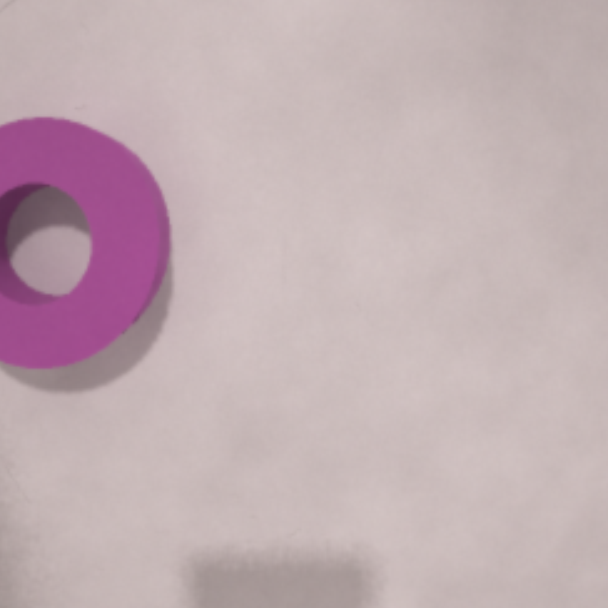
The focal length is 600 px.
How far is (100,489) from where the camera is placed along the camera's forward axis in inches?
6.85

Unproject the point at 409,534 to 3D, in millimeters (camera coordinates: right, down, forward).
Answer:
(36, 73, 183)

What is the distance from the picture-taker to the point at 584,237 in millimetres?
172

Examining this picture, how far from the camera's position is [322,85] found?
161mm

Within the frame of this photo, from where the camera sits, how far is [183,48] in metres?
0.16

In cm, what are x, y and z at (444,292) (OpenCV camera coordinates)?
(4.1, -0.4, 17.1)

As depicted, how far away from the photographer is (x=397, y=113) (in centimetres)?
16.3

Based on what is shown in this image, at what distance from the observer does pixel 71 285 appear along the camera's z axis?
6.46 inches

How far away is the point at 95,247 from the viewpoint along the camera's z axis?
0.474 ft

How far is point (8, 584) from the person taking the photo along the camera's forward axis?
177mm

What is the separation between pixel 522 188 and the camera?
6.62 inches
